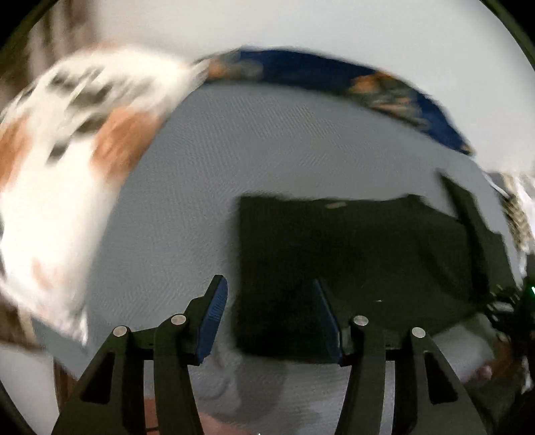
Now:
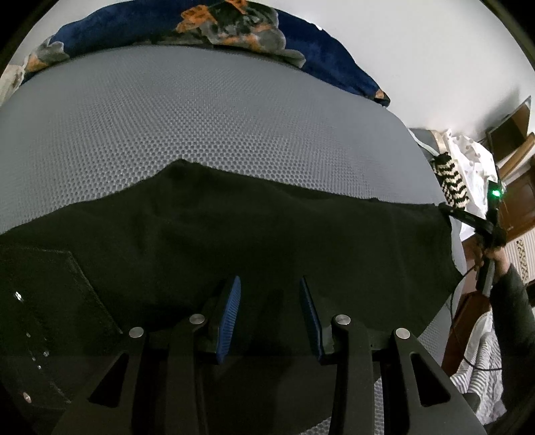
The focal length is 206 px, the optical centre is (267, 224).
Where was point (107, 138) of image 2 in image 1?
[359, 172]
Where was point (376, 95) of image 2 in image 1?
[466, 150]
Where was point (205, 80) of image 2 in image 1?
[387, 142]
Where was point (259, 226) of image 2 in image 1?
[439, 231]
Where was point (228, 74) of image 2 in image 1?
[395, 139]
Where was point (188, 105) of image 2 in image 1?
[389, 161]
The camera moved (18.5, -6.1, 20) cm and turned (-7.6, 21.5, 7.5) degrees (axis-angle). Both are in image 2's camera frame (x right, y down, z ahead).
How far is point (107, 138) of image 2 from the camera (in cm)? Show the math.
Match in image 1: (359, 172)
Lens distortion: too large to triangulate
Estimated depth ~ 15.2 cm
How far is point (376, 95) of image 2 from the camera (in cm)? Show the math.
Match in image 1: (466, 150)
Lens distortion: too large to triangulate
Estimated depth ~ 48.2 cm
